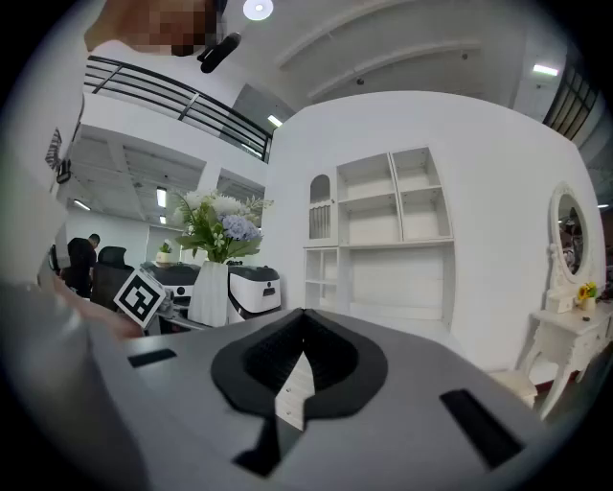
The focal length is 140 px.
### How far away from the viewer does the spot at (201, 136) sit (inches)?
It's roughly 61.1in from the lens.

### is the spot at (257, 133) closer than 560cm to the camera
yes

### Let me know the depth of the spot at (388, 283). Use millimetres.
Maybe 732mm.

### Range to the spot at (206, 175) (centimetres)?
167.1cm from the camera.

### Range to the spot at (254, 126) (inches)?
It's 89.3in away.

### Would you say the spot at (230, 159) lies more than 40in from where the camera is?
yes

